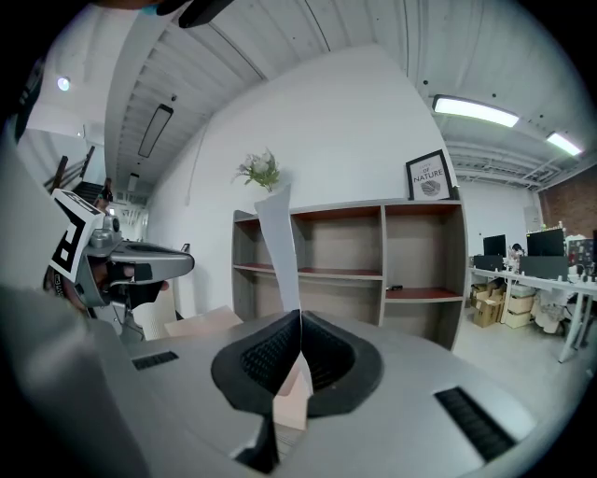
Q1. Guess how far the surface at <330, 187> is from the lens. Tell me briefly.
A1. It's roughly 598 millimeters from the lens.

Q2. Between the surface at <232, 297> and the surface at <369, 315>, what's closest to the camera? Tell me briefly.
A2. The surface at <369, 315> is nearer.

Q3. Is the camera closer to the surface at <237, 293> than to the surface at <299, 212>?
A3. No

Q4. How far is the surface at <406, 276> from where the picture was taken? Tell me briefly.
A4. Its depth is about 442 millimeters.

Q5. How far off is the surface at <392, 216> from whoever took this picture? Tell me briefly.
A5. Depth: 472 millimeters.

